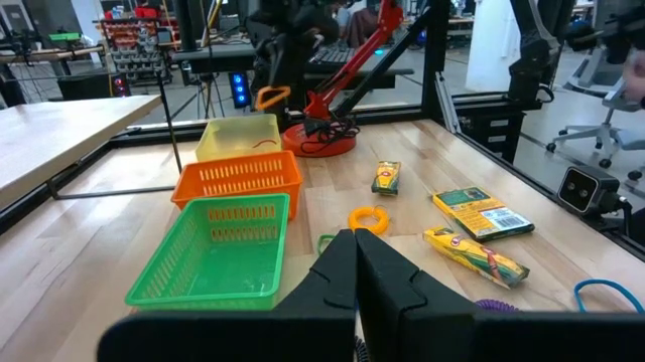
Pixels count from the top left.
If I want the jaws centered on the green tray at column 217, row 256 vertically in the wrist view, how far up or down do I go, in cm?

14.3 centimetres down.

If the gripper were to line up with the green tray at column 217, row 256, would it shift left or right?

Left.

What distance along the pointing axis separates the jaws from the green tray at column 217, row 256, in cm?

21.6 centimetres.

